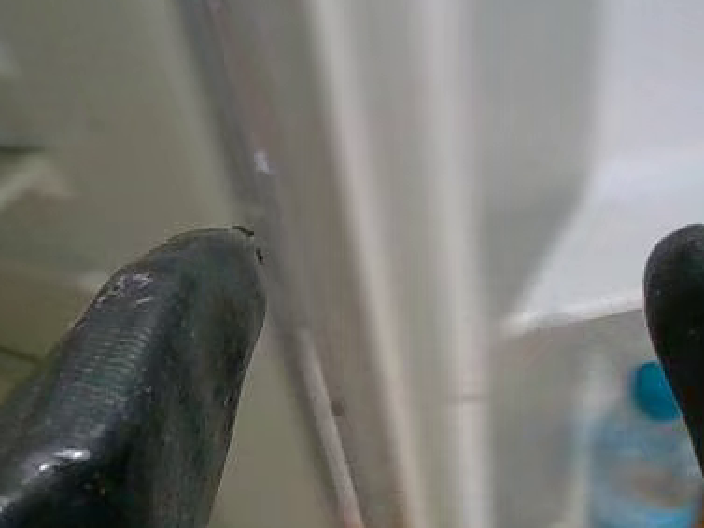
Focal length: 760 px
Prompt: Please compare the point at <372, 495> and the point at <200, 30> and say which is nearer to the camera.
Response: the point at <200, 30>

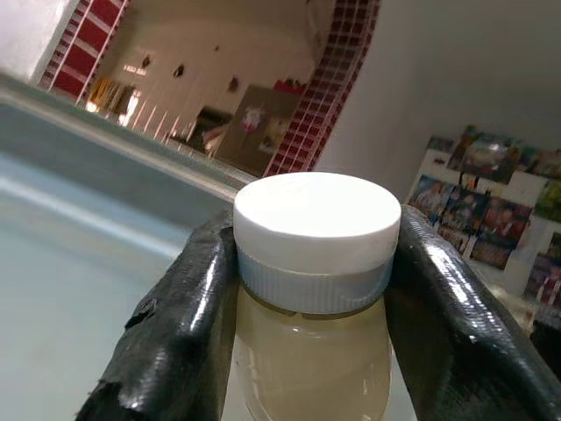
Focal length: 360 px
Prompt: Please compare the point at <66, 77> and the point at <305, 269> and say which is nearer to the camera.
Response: the point at <305, 269>

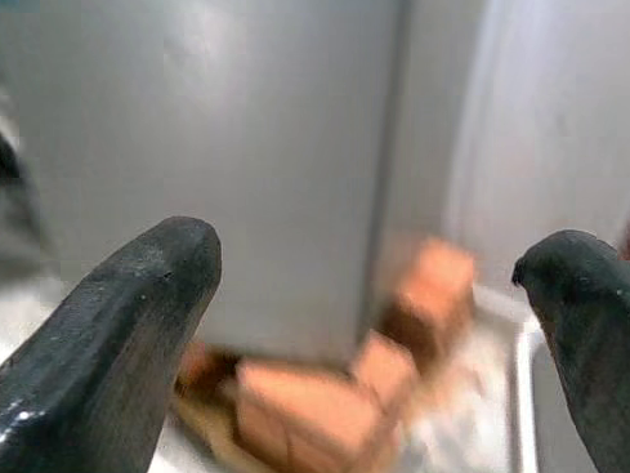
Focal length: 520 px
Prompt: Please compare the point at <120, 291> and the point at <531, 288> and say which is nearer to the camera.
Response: the point at <120, 291>

